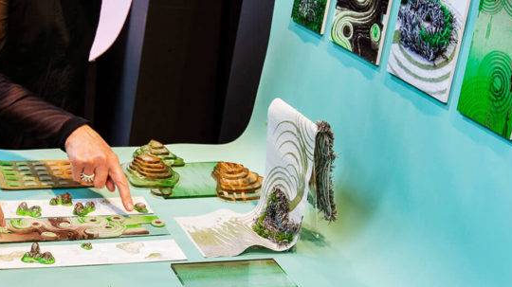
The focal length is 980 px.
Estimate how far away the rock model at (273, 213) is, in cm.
166.3
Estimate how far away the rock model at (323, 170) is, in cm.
161.9
